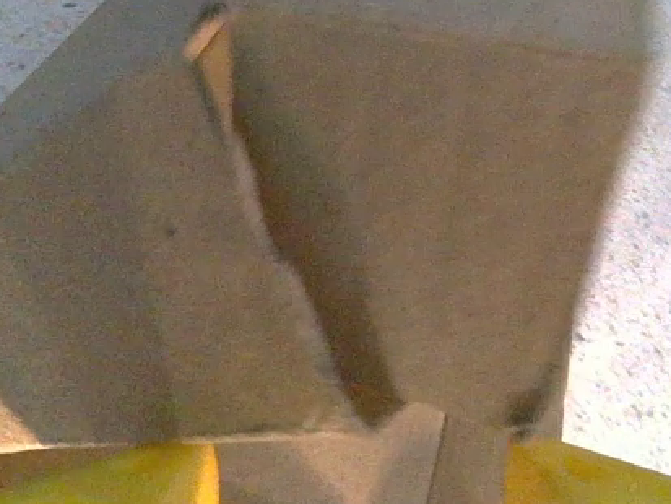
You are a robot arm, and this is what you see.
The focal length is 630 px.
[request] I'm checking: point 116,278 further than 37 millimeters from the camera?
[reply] yes
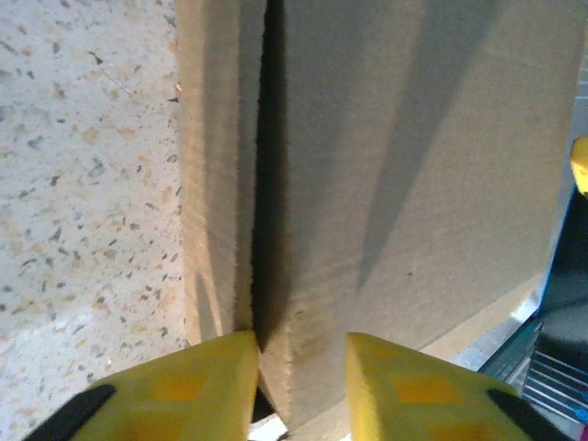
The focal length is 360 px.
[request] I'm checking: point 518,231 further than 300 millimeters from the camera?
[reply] no
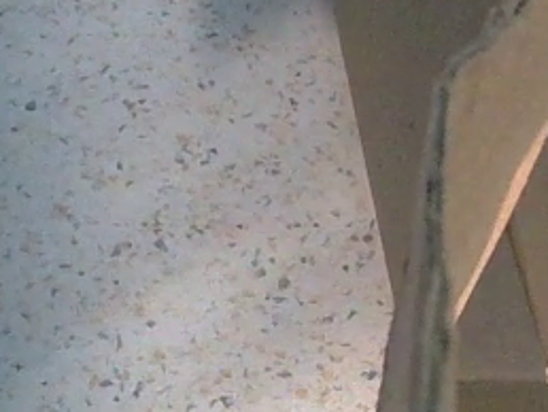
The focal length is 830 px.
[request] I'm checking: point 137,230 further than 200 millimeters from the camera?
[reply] yes
